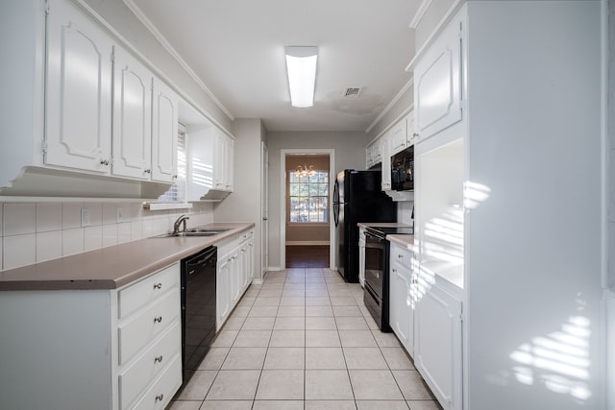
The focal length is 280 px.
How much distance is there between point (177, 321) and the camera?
68.0 inches

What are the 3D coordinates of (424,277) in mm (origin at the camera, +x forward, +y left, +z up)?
(1812, -754, -465)

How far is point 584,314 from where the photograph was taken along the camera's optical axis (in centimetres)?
130

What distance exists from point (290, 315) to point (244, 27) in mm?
2733

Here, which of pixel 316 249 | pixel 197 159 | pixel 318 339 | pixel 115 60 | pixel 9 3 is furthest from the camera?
pixel 316 249

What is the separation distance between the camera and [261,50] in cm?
241

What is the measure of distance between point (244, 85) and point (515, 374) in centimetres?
326

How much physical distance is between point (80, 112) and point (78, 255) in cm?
83

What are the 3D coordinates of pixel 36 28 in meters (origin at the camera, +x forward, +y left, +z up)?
(1.16, 1.12, 0.73)

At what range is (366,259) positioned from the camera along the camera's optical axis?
3.30 metres

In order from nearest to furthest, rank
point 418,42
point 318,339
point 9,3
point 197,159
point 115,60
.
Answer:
point 9,3 < point 115,60 < point 418,42 < point 318,339 < point 197,159

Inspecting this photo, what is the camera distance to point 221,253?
2617 millimetres

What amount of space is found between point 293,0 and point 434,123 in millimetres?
1209

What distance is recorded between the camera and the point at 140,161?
1.88 meters

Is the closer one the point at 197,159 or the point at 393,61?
the point at 393,61

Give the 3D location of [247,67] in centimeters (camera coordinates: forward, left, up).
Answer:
(272, 58, 133)

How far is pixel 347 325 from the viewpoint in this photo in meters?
2.84

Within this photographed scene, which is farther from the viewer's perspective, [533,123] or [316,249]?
[316,249]

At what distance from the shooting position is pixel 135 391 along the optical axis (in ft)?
4.28

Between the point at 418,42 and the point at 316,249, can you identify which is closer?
the point at 418,42

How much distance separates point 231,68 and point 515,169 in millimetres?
2524

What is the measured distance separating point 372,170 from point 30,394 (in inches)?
161

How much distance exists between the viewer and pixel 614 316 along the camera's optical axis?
1242 millimetres
